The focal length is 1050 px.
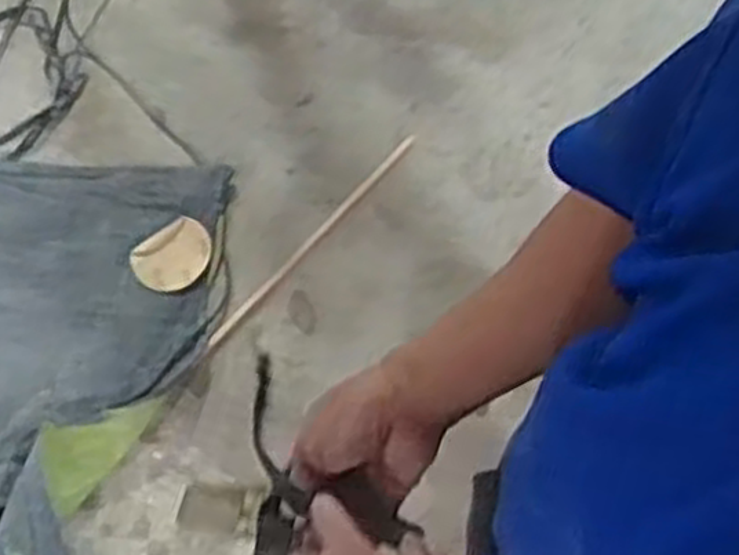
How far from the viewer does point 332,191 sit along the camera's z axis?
1668 millimetres

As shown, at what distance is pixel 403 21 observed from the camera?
1.736 meters

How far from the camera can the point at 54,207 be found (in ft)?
5.435

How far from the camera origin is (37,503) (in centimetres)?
143.8

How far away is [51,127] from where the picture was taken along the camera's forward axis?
1685 millimetres

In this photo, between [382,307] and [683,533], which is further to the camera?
[382,307]

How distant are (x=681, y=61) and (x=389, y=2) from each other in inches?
57.64

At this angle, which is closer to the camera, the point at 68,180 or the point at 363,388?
the point at 363,388

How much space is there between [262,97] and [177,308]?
1.210ft

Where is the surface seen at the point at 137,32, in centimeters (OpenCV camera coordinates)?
(-37.6, -39.7, 171.4)

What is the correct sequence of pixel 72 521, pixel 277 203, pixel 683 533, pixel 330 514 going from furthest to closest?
pixel 277 203 → pixel 72 521 → pixel 330 514 → pixel 683 533

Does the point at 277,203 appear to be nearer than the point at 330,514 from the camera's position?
No

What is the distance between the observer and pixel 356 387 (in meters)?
0.655

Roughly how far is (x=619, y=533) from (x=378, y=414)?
30.9cm

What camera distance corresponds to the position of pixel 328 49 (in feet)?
5.646

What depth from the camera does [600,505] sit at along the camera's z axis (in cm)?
36.7

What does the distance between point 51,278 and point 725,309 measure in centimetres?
144.4

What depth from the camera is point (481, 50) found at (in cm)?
172.8

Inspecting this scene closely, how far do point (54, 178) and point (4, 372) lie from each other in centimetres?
31.7

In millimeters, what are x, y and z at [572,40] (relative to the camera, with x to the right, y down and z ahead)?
(340, -395, 1755)

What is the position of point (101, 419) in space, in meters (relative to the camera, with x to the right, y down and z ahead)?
(-0.379, 0.200, 1.497)

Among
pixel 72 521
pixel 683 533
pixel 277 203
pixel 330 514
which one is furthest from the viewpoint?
pixel 277 203

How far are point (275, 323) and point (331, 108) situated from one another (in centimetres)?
36.8
